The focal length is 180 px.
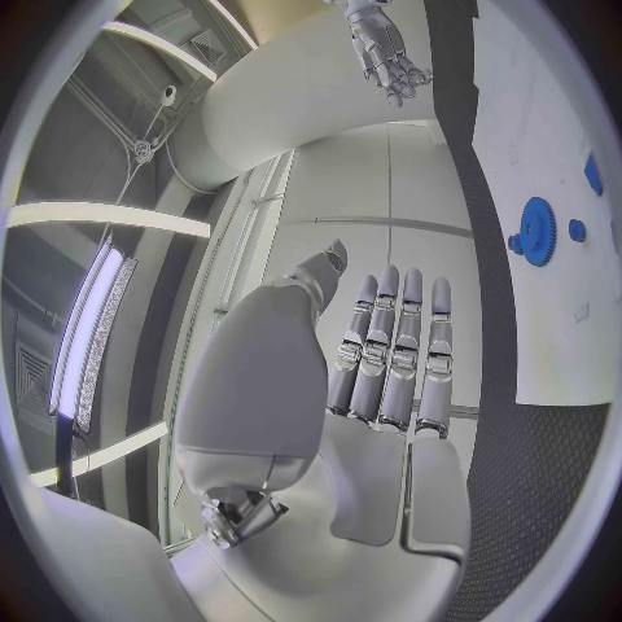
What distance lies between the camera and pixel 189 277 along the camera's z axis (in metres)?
1.159

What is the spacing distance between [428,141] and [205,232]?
1744 millimetres

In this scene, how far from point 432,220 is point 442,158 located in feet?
1.660

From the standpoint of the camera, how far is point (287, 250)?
110.4 centimetres

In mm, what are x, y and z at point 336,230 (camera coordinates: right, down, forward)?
(132, -398, 1013)

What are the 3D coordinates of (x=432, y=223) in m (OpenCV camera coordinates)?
(0.656, -0.398, 0.812)

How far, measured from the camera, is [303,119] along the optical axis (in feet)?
2.665

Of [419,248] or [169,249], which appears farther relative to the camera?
[169,249]

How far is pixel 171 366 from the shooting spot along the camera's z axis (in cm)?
100.2

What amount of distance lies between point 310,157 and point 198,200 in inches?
43.09

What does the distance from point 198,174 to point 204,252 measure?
2.058ft

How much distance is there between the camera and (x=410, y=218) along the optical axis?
2.836 ft

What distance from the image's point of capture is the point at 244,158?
1089 millimetres

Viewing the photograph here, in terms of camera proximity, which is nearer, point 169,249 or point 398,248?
point 398,248

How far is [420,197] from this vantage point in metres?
0.869

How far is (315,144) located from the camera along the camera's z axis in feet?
4.368

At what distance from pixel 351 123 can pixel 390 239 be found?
0.604 metres

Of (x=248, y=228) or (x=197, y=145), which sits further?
(x=248, y=228)

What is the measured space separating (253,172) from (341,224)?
3.458 ft

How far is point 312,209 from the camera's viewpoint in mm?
1127

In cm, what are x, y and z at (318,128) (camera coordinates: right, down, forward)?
(2.3, -89.2, 85.5)
